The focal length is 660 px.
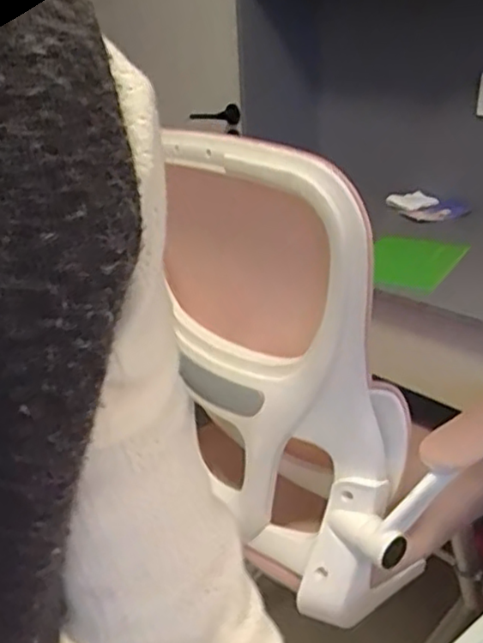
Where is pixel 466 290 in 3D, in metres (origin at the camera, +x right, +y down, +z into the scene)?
(0.479, -0.066, 1.430)

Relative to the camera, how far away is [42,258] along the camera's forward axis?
191mm

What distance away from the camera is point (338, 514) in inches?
33.93

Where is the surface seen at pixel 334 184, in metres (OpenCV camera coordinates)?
(0.093, -0.137, 0.667)

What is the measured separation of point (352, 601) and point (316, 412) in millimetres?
267

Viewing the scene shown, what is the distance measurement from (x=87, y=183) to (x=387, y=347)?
0.985 metres

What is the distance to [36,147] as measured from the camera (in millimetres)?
183

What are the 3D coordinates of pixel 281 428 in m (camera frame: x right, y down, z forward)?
(0.051, 0.135, 0.833)

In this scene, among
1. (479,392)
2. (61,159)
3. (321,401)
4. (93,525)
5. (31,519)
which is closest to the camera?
(61,159)

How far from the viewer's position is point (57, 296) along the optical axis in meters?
0.196

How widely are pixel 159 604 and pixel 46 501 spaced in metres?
0.086

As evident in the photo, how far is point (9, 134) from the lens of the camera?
0.593ft

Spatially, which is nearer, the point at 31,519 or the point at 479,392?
the point at 31,519

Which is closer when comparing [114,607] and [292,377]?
[114,607]

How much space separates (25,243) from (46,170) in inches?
0.86

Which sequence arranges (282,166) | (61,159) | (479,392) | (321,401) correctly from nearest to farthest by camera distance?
(61,159)
(282,166)
(321,401)
(479,392)

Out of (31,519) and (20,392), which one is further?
(31,519)

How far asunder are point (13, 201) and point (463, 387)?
3.174ft

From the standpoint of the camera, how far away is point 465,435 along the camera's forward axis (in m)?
1.084

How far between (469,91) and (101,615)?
1432 mm

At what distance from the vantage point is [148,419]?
25.6 centimetres

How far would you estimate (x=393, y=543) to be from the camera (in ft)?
2.692

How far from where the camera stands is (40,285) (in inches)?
7.64
